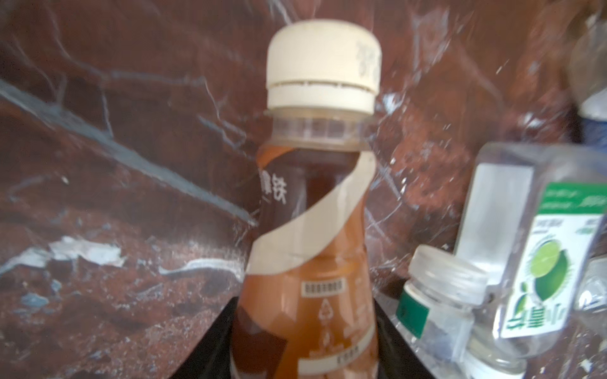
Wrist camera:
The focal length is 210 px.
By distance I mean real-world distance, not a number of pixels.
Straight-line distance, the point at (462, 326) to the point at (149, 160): 7.7 inches.
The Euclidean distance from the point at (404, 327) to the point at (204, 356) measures 5.0 inches.
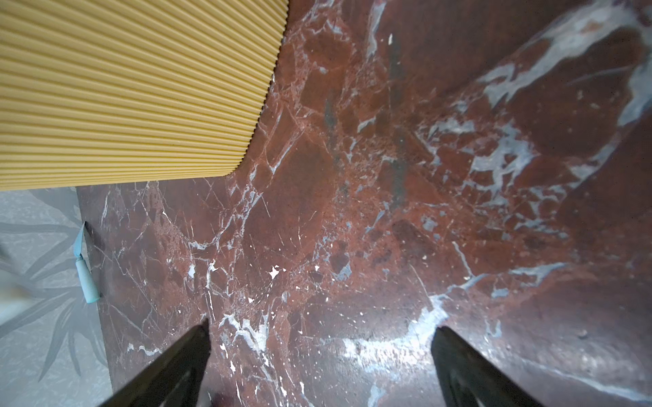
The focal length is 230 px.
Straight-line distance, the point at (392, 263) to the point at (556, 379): 3.6 inches.
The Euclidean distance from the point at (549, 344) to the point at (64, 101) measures 10.5 inches.
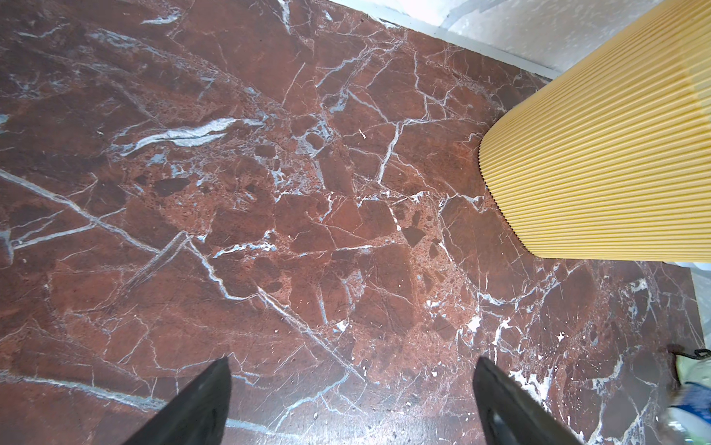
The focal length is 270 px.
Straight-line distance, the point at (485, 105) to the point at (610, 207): 8.2 inches.
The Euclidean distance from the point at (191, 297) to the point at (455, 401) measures 11.8 inches.
